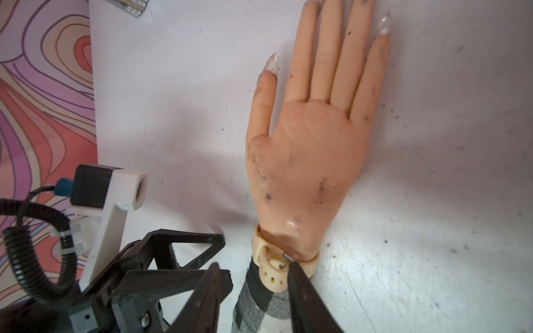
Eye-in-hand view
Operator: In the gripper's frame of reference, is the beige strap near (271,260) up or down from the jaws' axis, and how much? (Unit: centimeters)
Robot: 3.3 centimeters down
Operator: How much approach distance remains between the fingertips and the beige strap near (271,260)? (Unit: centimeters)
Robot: 3.3 centimeters
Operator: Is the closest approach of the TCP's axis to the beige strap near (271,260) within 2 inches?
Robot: yes
